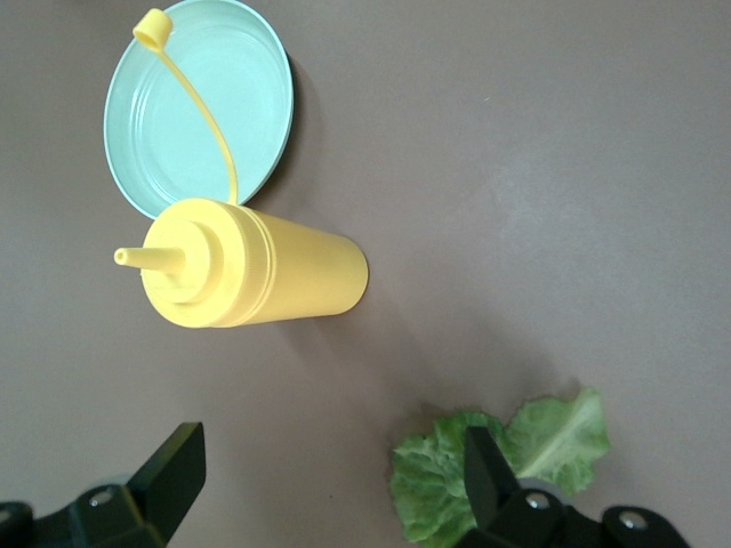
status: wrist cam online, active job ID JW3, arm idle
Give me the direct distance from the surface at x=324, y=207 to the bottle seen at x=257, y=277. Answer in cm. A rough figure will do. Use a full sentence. Measured point to point, the surface at x=324, y=207 and the bottle seen at x=257, y=277 are 17 cm apart.
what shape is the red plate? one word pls The plate is light blue, not red, and its shape is: round.
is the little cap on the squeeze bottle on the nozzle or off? The cap is off the nozzle, hanging out on its strap.
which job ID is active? The active job ID is JW3.
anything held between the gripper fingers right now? Nothing between the fingers
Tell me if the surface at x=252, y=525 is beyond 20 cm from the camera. yes
